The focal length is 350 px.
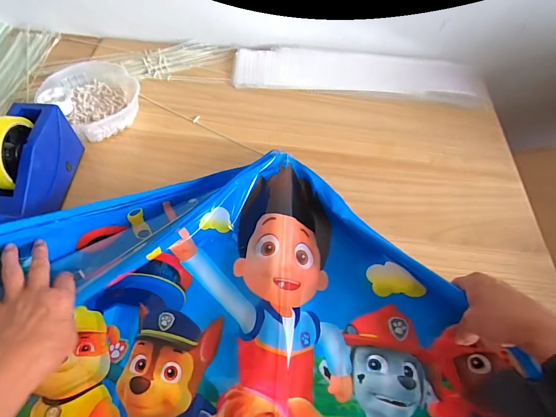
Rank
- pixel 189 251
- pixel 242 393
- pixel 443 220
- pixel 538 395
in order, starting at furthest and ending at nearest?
pixel 443 220 > pixel 189 251 > pixel 242 393 > pixel 538 395

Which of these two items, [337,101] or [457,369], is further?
[337,101]

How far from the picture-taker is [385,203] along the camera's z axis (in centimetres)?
55.0

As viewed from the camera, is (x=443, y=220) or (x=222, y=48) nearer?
(x=443, y=220)

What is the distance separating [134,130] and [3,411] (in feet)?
1.426

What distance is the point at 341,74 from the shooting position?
0.686 meters

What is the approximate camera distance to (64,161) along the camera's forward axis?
47.5 cm

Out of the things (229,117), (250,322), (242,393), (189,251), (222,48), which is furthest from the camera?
(222,48)

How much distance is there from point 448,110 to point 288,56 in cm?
31.2

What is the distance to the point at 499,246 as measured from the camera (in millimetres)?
520

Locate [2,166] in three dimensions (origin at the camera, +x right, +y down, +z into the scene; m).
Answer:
(-0.324, -0.049, 0.383)

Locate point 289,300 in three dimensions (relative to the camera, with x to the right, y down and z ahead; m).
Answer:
(0.013, 0.110, 0.421)

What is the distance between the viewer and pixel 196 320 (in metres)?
0.409

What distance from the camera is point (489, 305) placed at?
365 mm

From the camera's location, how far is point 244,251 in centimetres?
45.9

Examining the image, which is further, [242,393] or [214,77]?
[214,77]

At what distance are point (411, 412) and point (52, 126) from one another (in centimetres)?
55.0

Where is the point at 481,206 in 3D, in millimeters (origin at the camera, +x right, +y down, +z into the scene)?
(297, -3, 546)

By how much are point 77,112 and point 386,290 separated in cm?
54.0

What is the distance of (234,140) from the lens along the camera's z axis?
58.4 centimetres

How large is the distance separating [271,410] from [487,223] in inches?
15.73

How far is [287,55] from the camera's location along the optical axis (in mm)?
687

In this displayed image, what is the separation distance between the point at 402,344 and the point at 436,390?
0.054 metres
